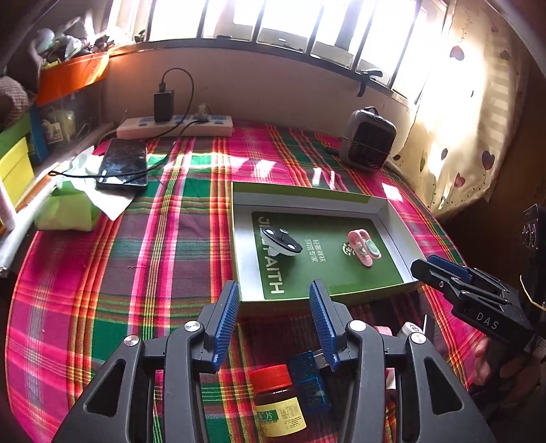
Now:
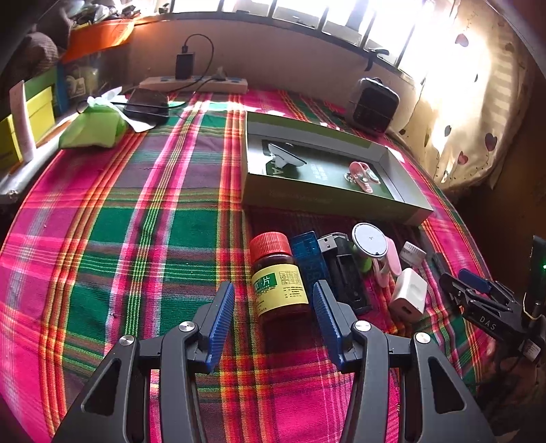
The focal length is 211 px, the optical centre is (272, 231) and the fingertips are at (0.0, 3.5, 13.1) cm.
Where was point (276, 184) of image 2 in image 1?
[271, 305]
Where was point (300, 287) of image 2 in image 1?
[299, 416]
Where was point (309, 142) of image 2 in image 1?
[303, 206]
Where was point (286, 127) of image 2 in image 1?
[277, 194]
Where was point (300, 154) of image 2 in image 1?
[294, 226]
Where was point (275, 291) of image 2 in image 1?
[277, 424]
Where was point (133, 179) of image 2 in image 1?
[119, 282]
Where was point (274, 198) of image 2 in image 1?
[270, 311]
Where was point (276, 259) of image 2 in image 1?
[277, 395]
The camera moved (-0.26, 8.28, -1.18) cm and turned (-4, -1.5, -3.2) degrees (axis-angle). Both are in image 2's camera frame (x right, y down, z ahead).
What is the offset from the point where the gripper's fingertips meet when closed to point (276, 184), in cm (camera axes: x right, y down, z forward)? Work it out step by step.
Match in image 1: (271, 305)
Lens distortion: small
Without the rotation = (271, 305) rotated by (4, 1.5, 3.2) degrees = (273, 289)
Parallax in y = 289 - 184 = 105 px
Pixels from centre = 289 - 231 = 58 px
Depth = (focal length × move down - pixels from centre × move ahead) / parallax = (211 × 8.28 - 58 × (-1.18)) / 105 = (1747.08 - (-68.44)) / 105 = 1815.52 / 105 = 17.3 cm
Right of the camera = (x - centre x) × depth / focal length = (276 - 272) × 17.3 / 211 = 0.3 cm
Down from the camera = (y - centre y) × depth / focal length = (184 - 231) × 17.3 / 211 = -3.9 cm
Offset = (right, down, depth) - fingertips = (0.3, -3.9, 17.3) - (0.0, 3.5, 13.1) = (0.3, -7.4, 4.2) cm
Between the fingers? no
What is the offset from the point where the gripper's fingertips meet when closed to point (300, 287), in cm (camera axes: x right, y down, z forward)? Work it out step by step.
Match in image 1: (299, 416)
Lens distortion: too large to triangulate
Depth by eye ≈ 11.6 cm
Right of the camera = (x - centre x) × depth / focal length = (300 - 272) × 11.6 / 211 = 1.5 cm
Down from the camera = (y - centre y) × depth / focal length = (287 - 231) × 11.6 / 211 = 3.1 cm
Offset = (right, down, depth) - fingertips = (1.5, 3.1, 11.6) - (0.0, 3.5, 13.1) = (1.5, -0.4, -1.5) cm
Between the fingers? yes
